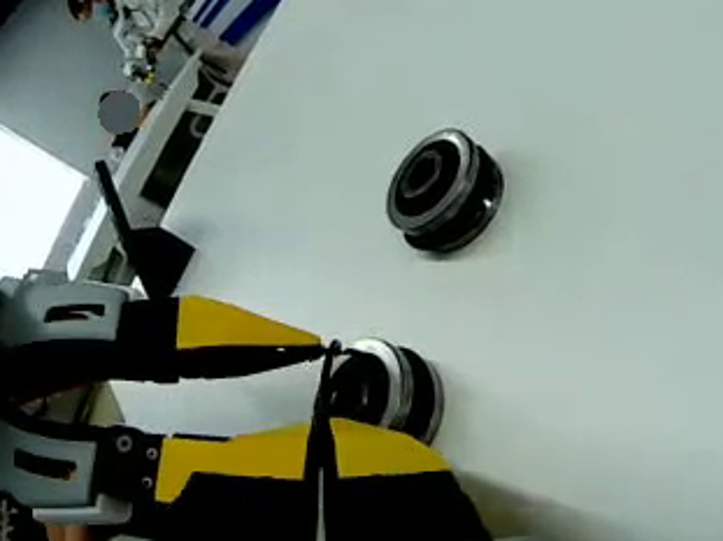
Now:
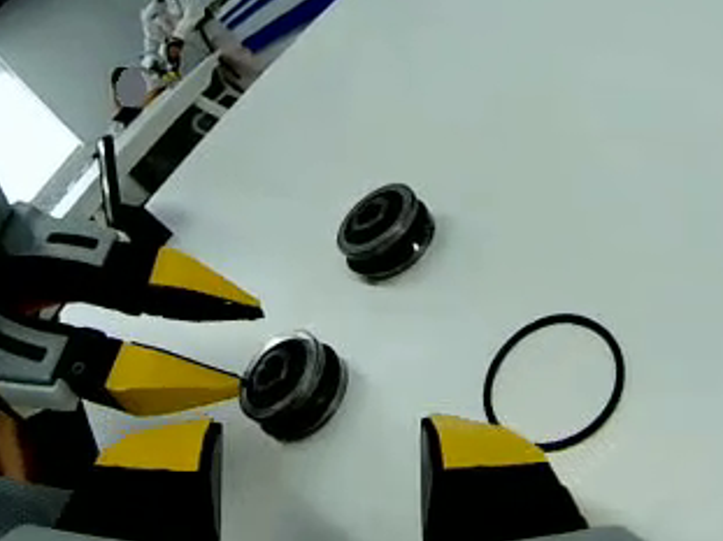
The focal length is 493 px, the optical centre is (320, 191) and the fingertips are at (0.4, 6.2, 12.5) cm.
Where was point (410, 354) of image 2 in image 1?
[515, 336]
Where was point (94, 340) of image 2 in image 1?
[127, 441]
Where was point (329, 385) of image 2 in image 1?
[424, 401]
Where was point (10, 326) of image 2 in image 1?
[29, 439]
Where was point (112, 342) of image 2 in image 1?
[150, 439]
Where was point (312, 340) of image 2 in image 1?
[388, 348]
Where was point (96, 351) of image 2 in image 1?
[133, 456]
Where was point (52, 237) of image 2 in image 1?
[50, 315]
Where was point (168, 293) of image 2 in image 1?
[204, 353]
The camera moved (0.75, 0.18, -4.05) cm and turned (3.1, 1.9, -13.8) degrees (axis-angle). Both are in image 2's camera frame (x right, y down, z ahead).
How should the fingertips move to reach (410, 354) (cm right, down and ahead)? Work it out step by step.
Match in image 1: (515, 336)
Lens distortion: too large to triangulate
Depth by eye ~ 17.0 cm
Right of the camera ~ 3.2 cm
Down from the camera ~ 5.9 cm
Offset = (right, down, depth) - fingertips = (3.2, 5.9, 17.0) - (0.4, 6.2, 12.5) = (2.8, -0.3, 4.5) cm
Between the fingers? no
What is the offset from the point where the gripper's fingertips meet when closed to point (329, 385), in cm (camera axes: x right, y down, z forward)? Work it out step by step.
Match in image 1: (424, 401)
Lens distortion: noticeable, but triangulation still works here
Without the rotation = (424, 401) rotated by (-3.1, -1.9, 13.8) degrees = (352, 449)
Parallax in y = 449 - 385 = 64 px
Pixels from centre = 449 - 191 = 258 px
Depth = (focal length * move down - pixels from centre * move ahead) / parallax = (493 * 0.18 - 258 * (-4.05)) / 64 = (88.74 - (-1044.9)) / 64 = 1133.64 / 64 = 17.7 cm
Right of the camera ~ 0.3 cm
Down from the camera ~ 7.4 cm
Offset = (right, down, depth) - fingertips = (0.3, 7.4, 17.7) - (0.4, 6.2, 12.5) = (-0.1, 1.2, 5.2) cm
Between the fingers? no
